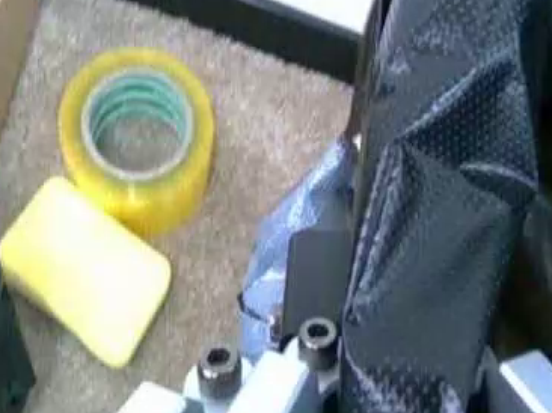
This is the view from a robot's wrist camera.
- To pick up the yellow tape roll @ (x=128, y=80), how wide is it across? A rough figure will do. Don't use digits.
- One hundred nineteen millimetres
- how far is it the yellow tape roll @ (x=128, y=80) to the yellow sponge @ (x=74, y=261)
A rough figure will do. Don't use digits.
- One hundred thirty millimetres
- For the yellow tape roll @ (x=128, y=80) and the yellow sponge @ (x=74, y=261), whose distance to the camera is larger?
- The yellow tape roll
